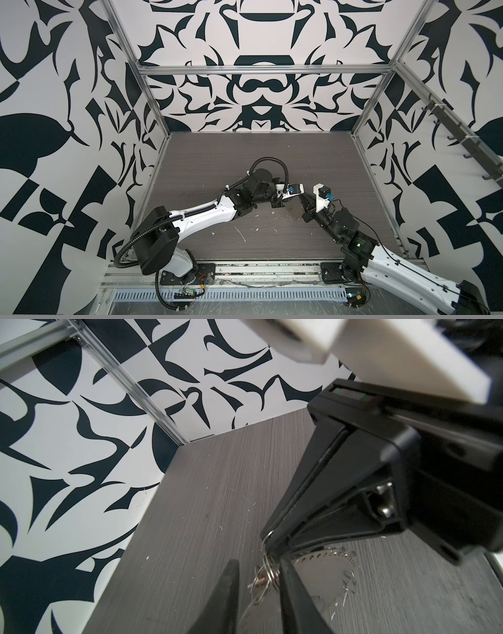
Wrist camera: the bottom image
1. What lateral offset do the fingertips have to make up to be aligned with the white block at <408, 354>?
5 centimetres right
